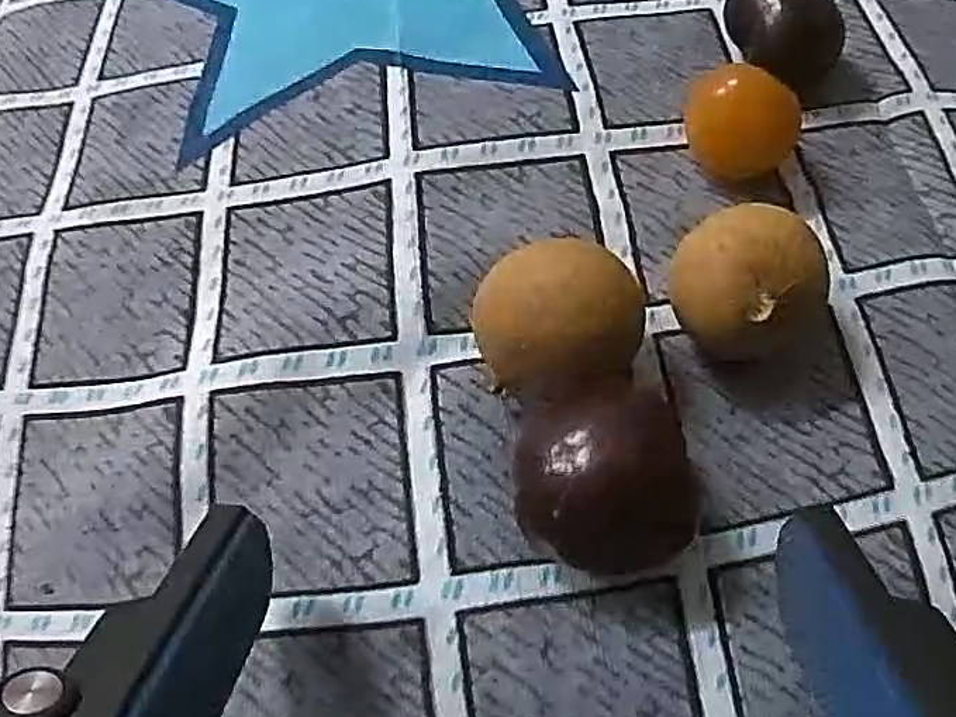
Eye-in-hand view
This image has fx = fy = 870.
Question: width check, the dark fruit at pixel (601,474) vs 0.013 meters: is it wider
Return a boolean.
Answer: true

Question: Work out how far the dark fruit at pixel (601,474) is from the camera's viewpoint. Report lengths in metres. Round it.
Answer: 0.12 meters

